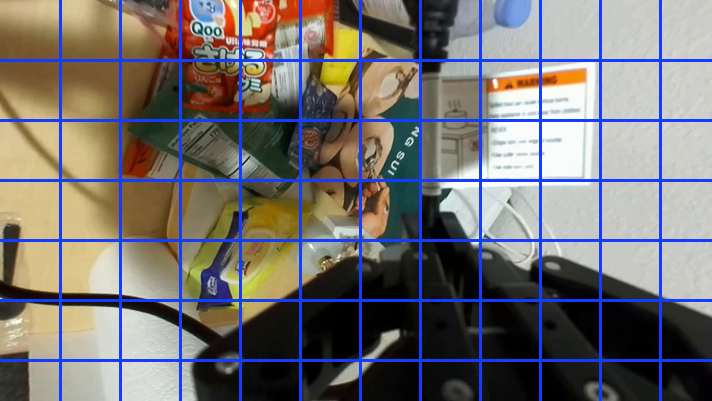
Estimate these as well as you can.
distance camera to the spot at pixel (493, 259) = 5 inches
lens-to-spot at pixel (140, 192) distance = 21 inches
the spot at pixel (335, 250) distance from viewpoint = 27 inches
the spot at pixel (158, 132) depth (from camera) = 19 inches
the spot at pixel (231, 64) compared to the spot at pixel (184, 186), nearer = The spot at pixel (231, 64)
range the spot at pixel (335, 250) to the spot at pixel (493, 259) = 22 inches
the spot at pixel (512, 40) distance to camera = 21 inches
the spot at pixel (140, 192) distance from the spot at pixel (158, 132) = 4 inches
